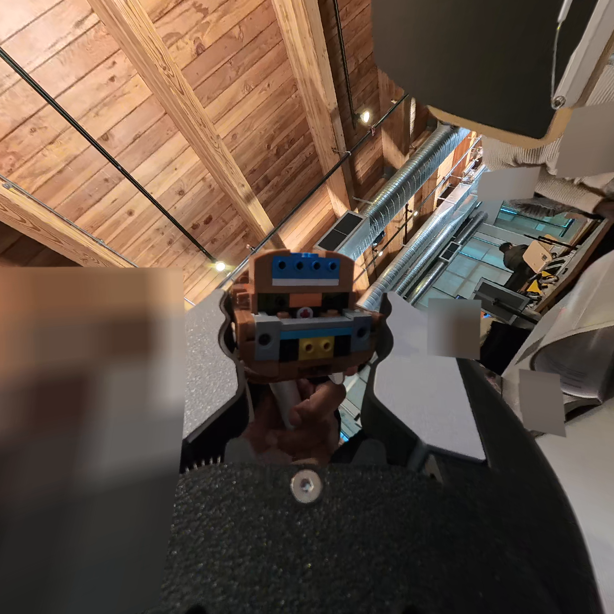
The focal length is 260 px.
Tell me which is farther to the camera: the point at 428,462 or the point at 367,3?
the point at 367,3

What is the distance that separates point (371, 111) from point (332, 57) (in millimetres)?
947

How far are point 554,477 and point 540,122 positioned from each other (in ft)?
1.489

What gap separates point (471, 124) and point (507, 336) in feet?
6.491

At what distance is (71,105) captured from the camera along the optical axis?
1.624 m

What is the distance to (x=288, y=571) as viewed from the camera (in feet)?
0.131

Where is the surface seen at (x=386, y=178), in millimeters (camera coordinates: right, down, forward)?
(1314, -2115, 4242)

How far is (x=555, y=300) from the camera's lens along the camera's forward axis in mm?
2133

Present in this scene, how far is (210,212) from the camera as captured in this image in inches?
102.04

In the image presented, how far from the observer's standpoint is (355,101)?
313.7 centimetres

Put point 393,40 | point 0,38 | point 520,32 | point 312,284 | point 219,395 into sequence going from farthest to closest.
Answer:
point 0,38, point 393,40, point 520,32, point 312,284, point 219,395

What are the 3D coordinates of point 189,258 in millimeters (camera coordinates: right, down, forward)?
(-1231, -510, 2692)

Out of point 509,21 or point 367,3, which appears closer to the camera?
point 509,21

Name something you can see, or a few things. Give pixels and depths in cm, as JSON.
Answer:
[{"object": "brown lego model", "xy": [304, 318], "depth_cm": 11.0}]

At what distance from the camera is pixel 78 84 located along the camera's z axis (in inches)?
63.11

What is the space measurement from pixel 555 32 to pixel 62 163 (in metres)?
2.495

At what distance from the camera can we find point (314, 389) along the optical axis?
215mm

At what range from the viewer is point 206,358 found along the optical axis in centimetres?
8.3
